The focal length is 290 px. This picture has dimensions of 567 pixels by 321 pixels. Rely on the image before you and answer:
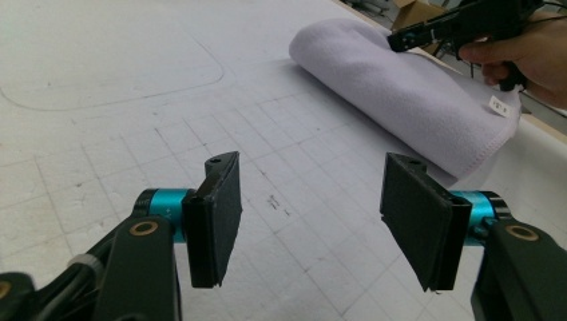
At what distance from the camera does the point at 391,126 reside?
9.38 inches

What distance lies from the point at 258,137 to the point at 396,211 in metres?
0.123

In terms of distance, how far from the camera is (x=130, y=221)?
0.229ft

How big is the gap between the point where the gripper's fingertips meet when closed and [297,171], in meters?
0.071

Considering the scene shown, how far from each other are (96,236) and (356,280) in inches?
4.76

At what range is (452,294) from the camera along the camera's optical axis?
0.153m

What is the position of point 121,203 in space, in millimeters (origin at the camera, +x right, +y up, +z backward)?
(-77, -20, -137)

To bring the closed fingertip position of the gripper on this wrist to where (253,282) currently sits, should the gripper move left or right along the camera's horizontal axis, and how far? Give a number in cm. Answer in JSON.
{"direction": "left", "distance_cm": 2.3}

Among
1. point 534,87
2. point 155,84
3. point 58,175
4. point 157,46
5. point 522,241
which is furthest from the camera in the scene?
point 534,87

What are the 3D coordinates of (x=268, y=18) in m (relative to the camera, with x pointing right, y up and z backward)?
(-0.020, 0.179, -0.363)

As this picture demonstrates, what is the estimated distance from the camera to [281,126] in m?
0.213

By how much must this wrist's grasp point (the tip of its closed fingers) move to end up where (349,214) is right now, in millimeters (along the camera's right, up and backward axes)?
(29, -25, -58)

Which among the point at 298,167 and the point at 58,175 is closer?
the point at 58,175

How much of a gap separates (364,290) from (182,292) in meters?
0.084

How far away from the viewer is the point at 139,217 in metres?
0.071

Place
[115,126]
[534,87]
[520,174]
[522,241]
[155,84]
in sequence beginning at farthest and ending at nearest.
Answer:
[534,87], [520,174], [155,84], [115,126], [522,241]

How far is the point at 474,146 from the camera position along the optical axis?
20.4 cm

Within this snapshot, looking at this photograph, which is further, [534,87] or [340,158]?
[534,87]

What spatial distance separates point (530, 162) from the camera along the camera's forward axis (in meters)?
0.289

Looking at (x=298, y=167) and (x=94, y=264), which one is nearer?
(x=94, y=264)

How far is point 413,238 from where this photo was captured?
3.21 inches

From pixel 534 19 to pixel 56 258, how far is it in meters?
0.399

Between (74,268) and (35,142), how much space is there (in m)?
0.121

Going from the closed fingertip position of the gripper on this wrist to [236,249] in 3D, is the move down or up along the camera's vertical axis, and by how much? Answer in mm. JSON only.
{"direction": "down", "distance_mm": 35}

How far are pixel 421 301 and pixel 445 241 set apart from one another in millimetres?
98

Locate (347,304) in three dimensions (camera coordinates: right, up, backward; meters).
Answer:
(0.029, -0.066, -0.134)

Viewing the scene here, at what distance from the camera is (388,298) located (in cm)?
14.1
